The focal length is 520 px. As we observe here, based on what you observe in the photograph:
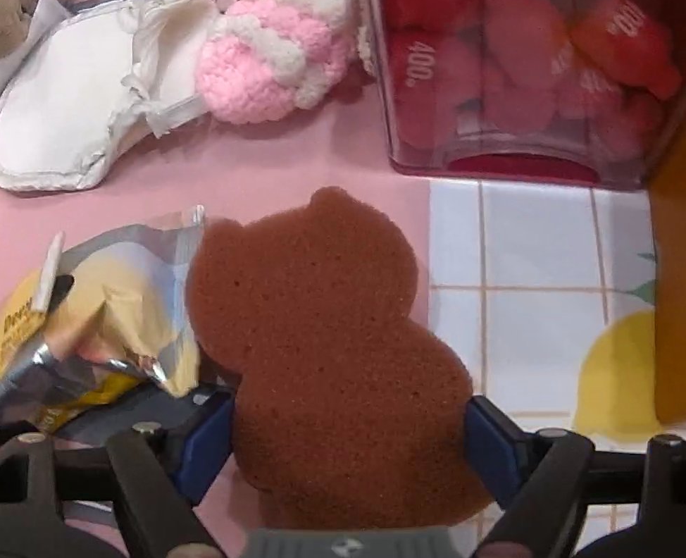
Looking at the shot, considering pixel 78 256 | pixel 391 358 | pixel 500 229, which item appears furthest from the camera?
pixel 500 229

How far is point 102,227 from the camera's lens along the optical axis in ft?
0.776

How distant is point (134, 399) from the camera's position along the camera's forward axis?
197 millimetres

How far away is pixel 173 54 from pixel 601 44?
0.677 ft

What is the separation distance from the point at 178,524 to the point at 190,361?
0.104m

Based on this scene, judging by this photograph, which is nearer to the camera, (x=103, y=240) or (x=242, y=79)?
(x=103, y=240)

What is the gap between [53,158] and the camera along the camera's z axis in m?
0.248

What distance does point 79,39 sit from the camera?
10.71 inches

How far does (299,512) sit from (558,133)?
15.8cm

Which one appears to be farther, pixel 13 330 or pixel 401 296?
pixel 13 330

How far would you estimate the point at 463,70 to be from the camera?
16.4 cm

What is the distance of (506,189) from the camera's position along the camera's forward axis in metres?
0.213

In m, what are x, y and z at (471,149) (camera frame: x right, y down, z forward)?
(0.051, -0.051, 0.200)

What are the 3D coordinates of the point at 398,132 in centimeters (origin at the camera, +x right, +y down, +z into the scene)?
(2.1, -5.7, 19.9)

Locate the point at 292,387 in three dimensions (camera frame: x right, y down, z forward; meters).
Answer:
(-0.013, 0.028, 0.133)

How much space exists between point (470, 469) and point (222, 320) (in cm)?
7.7

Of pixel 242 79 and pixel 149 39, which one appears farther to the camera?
pixel 149 39

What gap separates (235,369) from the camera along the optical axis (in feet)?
0.450

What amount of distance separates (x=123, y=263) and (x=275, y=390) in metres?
0.079

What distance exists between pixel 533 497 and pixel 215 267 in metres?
0.110

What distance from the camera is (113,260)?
17.3cm

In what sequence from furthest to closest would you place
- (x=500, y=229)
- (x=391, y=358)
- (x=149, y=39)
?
(x=149, y=39) → (x=500, y=229) → (x=391, y=358)

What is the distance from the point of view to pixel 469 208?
0.694ft
